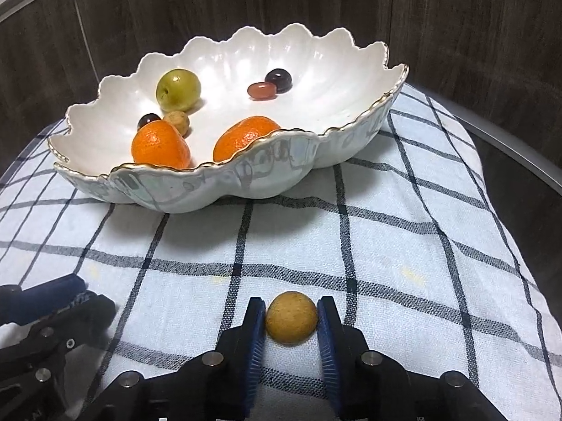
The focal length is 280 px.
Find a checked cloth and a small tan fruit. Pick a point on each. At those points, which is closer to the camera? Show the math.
Checked cloth: at (399, 233), depth: about 15.2 cm
Small tan fruit: at (292, 313), depth: about 11.1 cm
Comparison: 11.1 < 15.2
Closer to the camera: small tan fruit
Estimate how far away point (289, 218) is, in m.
0.167
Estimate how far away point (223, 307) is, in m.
0.133
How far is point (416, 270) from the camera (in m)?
0.134
